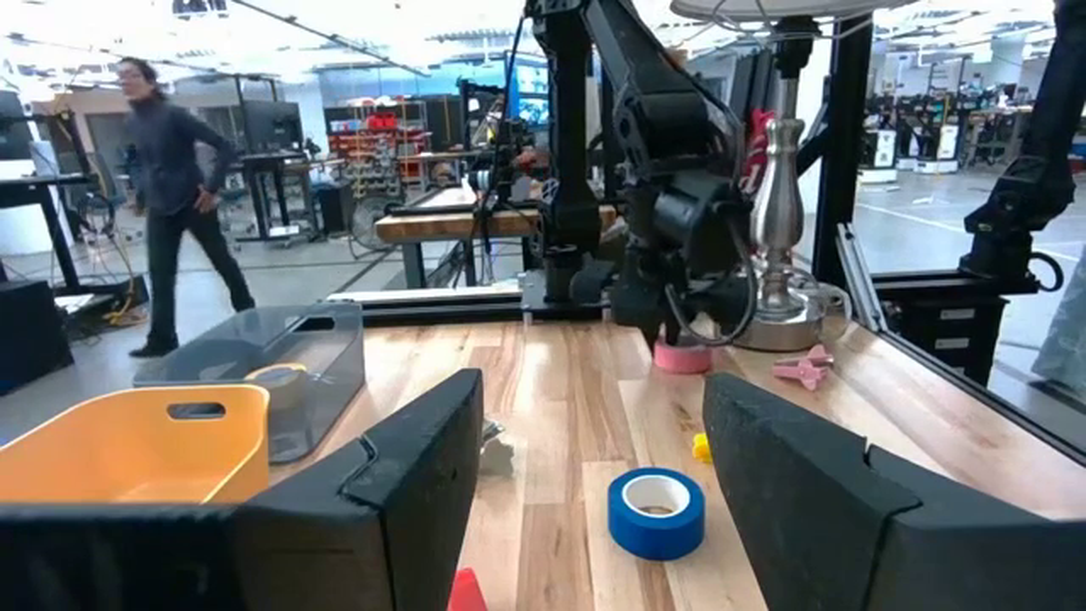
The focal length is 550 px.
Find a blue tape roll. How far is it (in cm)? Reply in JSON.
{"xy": [654, 498], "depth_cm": 38.8}
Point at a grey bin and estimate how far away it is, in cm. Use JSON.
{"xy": [289, 333], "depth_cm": 62.9}
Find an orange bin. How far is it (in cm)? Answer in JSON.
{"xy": [148, 443], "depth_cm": 44.0}
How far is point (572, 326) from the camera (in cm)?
77.7
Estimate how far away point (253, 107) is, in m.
4.59
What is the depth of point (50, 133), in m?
3.56
